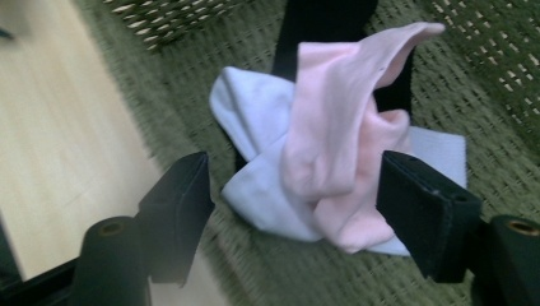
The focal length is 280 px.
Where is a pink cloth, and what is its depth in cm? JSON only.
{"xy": [340, 137], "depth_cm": 17.8}
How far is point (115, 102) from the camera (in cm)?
26.1
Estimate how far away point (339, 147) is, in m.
0.177
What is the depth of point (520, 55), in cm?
20.7
